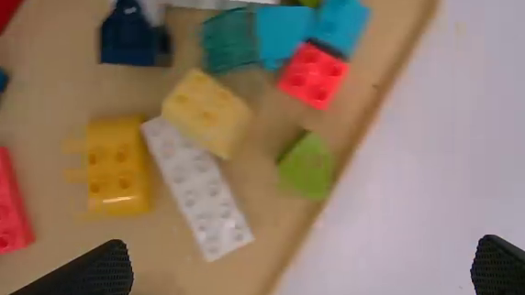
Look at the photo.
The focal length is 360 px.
Given the white brick located at x=199, y=190, is the pale yellow block located at x=206, y=113 down or up from it in the picture? Return JSON.
Answer:
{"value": "up"}
which way does the red brick located at x=312, y=74 need to move to get to the pale yellow block located at x=206, y=113? left or right? Return JSON.
Answer:
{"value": "left"}
Along the horizontal axis, is the gripper to the left of the white brick located at x=199, y=190? Return JSON.
Answer:
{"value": false}
Please state whether the red brick located at x=312, y=74 is down or up from the white brick located at x=199, y=190 in the image frame. Return JSON.
Answer:
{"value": "up"}
